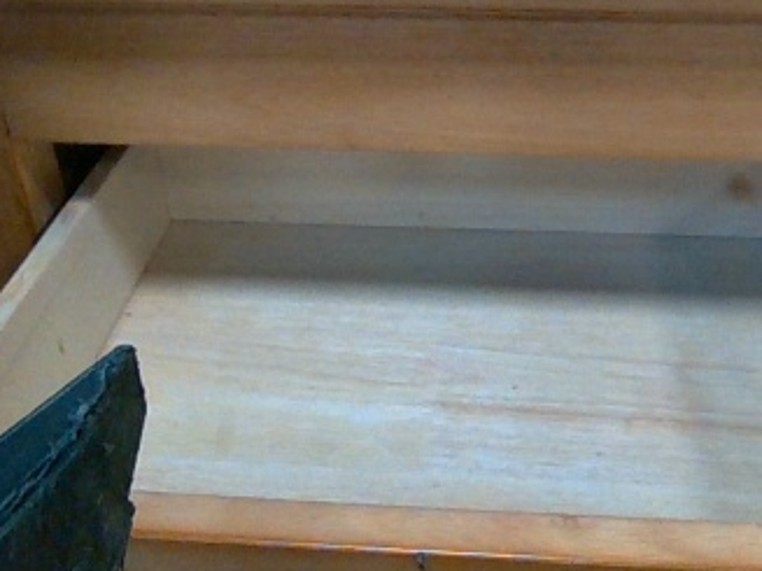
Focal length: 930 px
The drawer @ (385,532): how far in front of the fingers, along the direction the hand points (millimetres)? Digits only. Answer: 77
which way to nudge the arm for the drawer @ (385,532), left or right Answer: left
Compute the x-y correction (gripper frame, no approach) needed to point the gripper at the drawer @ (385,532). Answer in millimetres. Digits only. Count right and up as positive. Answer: (-19, -125)
